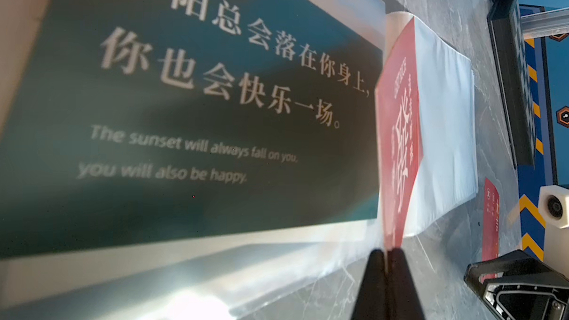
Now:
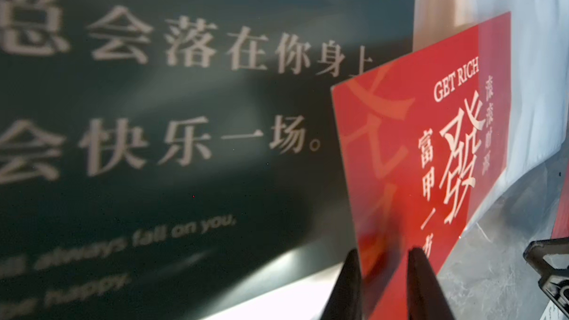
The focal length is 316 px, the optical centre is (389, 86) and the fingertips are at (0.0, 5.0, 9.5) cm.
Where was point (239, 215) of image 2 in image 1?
[299, 157]
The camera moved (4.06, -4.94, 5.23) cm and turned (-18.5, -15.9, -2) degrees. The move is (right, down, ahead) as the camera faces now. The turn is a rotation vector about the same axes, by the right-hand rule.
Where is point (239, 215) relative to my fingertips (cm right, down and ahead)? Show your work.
Match in image 1: (299, 157)
Lens distortion: small
Corrected for the turn = (299, 157) rotated by (18.5, 15.9, 2) degrees = (390, 51)
Shift in y = 51 - 215 = -164 px
Pixels from centre = 51 - 86 = -35 px
Depth = (focal length × move down - pixels from centre × move ahead) / shift = (316 × (-4.94) - (-35) × 5.23) / (-164) = (-1561.04 - (-183.05)) / (-164) = -1377.99 / (-164) = 8.4 cm
Right of the camera ≈ -4.0 cm
Down from the camera ≈ 3.2 cm
Offset = (right, down, depth) - fingertips = (-4.0, 3.2, 8.4) - (0.0, 5.0, 9.5) = (-4.0, -1.8, -1.1) cm
Between the fingers? no
